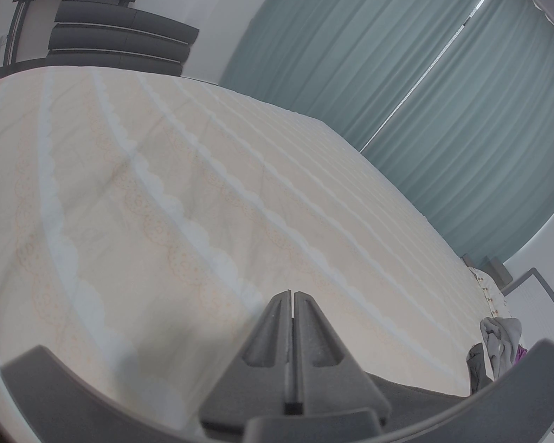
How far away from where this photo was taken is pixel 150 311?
82mm

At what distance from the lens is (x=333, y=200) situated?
0.288 meters

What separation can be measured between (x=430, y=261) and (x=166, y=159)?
58.6cm

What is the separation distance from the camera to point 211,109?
0.915 ft

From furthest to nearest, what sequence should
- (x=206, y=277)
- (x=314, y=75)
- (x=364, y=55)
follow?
1. (x=314, y=75)
2. (x=364, y=55)
3. (x=206, y=277)

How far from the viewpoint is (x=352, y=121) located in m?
1.204

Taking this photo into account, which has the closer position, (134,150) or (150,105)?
(134,150)

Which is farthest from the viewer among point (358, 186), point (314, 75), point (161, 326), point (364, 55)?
point (314, 75)

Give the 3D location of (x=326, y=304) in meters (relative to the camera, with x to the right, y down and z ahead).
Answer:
(0.041, 0.071, 0.146)

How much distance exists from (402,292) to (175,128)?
1.231ft

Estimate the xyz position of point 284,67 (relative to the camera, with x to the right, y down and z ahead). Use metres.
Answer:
(0.044, -1.360, 1.288)

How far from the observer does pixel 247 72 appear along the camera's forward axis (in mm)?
1481

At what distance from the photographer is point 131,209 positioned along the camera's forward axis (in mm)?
108

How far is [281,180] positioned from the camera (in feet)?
0.793

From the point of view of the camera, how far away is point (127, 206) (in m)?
0.107

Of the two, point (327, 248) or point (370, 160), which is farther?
point (370, 160)

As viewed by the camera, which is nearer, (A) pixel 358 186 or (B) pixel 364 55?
(A) pixel 358 186

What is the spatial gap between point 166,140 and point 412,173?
1.501 m

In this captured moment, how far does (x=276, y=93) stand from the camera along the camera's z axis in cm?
143.8

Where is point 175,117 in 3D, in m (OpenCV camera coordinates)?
(-0.140, -0.135, 0.204)

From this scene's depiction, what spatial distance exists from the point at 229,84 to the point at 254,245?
218.3 cm

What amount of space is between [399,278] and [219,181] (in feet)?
0.926

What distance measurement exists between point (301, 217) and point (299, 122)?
0.545 meters
